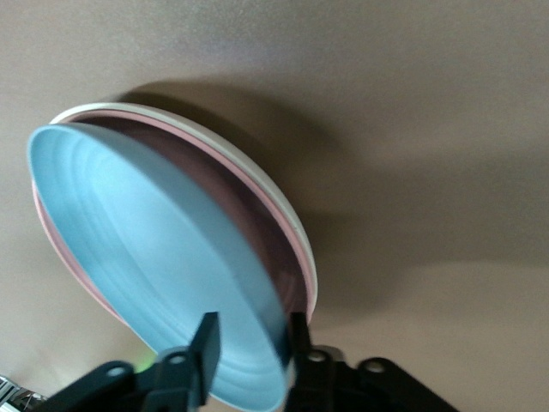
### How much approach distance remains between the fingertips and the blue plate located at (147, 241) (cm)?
5.5 cm

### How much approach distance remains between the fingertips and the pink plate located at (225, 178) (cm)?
1.0 cm

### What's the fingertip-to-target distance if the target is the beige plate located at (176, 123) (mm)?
104 mm

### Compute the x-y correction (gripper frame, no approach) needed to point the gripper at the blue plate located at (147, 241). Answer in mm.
72 mm to the left, 32 mm up

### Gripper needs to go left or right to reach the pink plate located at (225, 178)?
left

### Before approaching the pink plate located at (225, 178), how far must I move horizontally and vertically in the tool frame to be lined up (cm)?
1.5 cm to the left, 7.4 cm up

